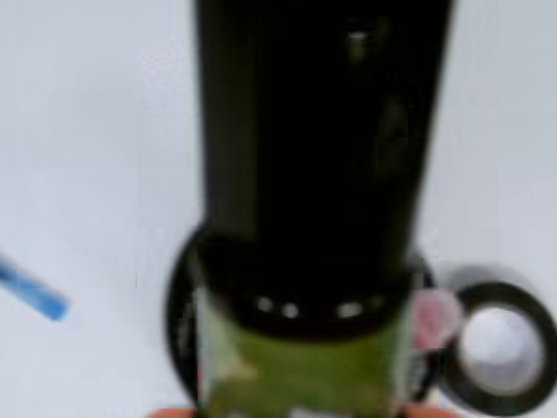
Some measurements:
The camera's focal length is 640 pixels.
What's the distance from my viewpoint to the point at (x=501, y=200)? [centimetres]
about 33.7 centimetres

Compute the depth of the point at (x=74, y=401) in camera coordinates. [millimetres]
about 280 millimetres

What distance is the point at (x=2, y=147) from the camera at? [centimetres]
about 30.9 centimetres

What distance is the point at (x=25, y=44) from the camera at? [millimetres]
about 326 millimetres

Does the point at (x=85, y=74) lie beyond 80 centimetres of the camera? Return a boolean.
false

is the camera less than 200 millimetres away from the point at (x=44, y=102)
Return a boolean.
false

